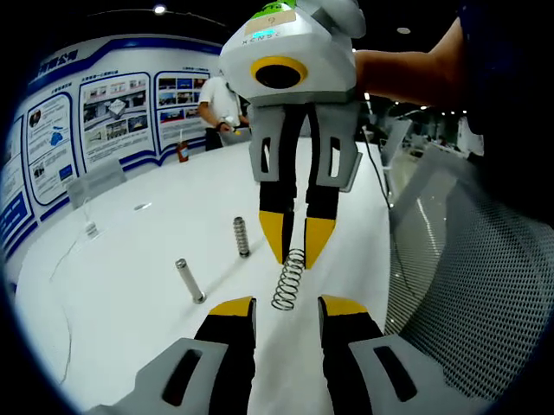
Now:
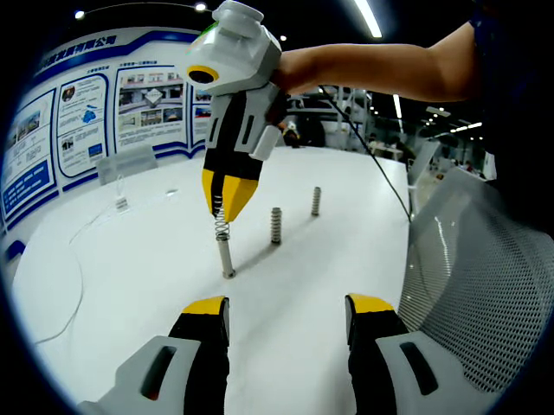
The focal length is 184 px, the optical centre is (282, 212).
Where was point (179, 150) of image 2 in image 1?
[147, 158]
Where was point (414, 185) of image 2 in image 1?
[388, 165]
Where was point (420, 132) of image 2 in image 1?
[389, 112]
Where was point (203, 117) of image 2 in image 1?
[169, 121]
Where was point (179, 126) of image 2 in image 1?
[145, 134]
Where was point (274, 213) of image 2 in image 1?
[237, 224]
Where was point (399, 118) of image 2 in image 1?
[367, 99]
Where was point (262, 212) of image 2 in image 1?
[229, 219]
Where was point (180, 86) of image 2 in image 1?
[143, 92]
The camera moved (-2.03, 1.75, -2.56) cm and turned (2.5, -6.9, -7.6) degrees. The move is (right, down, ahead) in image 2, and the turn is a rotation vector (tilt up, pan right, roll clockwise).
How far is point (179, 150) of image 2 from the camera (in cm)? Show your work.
Same point in image 1: (147, 158)
Lens distortion: too large to triangulate
Depth ≈ 196.4 cm
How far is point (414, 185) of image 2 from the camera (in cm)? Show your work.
Same point in image 1: (388, 165)
Lens distortion: too large to triangulate
Depth ≈ 88.6 cm
